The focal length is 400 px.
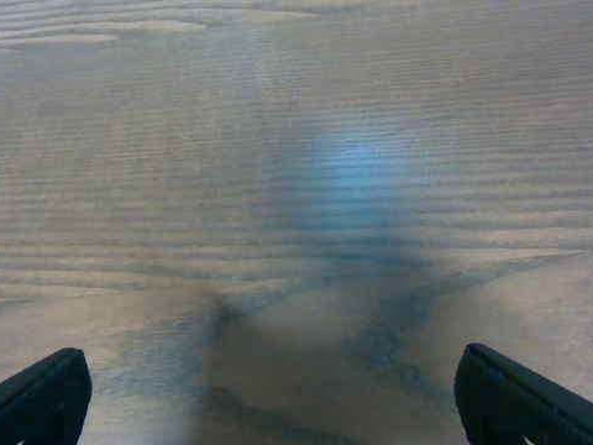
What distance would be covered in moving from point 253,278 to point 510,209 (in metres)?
0.127

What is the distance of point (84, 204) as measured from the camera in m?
0.206

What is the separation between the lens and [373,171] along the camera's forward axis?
21.1 centimetres

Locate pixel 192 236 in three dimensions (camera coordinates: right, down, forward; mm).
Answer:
(-52, 7, 196)

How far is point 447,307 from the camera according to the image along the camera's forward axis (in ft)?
0.587

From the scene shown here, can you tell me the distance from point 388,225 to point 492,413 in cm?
11.9

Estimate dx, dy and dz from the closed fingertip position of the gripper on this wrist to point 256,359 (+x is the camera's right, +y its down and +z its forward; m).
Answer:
(-0.009, 0.024, 0.076)

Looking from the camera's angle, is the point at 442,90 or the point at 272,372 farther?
the point at 442,90

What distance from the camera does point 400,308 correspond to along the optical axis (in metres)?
0.179

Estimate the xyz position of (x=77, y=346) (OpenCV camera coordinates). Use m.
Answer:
(-0.099, 0.056, 0.173)

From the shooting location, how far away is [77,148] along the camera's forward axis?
0.223 meters

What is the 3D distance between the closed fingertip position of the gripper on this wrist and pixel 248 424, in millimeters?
80

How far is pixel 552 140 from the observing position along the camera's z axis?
217mm

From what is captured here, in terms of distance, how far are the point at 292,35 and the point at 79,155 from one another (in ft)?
0.499

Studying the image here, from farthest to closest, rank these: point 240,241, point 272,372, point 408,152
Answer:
point 408,152 → point 240,241 → point 272,372

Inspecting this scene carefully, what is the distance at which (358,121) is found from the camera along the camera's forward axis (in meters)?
0.226

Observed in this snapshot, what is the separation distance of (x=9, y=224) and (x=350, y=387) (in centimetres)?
19.1

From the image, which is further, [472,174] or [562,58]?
[562,58]

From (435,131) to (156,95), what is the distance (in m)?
0.164

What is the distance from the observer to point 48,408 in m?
0.076

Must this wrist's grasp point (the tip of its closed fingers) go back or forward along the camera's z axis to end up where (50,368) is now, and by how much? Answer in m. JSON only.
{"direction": "back", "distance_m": 0.018}

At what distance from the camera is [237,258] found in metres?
0.191

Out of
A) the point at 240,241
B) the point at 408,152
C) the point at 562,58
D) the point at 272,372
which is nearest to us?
the point at 272,372

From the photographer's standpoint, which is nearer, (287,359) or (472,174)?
(287,359)

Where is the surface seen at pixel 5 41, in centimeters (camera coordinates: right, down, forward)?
(-20.7, -12.9, 26.8)

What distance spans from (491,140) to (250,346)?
16.2 centimetres

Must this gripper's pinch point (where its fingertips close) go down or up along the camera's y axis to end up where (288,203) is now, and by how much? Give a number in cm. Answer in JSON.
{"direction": "up", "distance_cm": 4.4}
